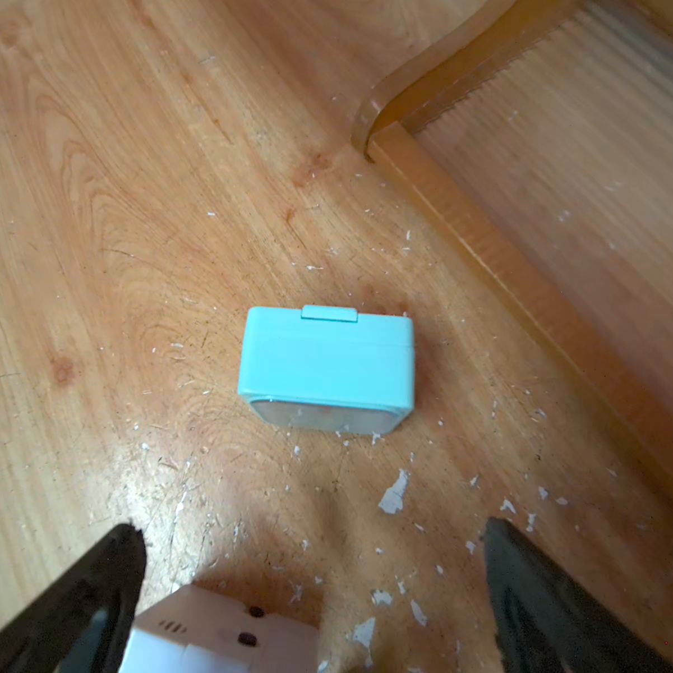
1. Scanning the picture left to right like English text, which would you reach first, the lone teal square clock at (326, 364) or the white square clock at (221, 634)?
the white square clock
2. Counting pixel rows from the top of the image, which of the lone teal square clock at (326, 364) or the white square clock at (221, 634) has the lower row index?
the lone teal square clock
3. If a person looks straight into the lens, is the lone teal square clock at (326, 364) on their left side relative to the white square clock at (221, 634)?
yes
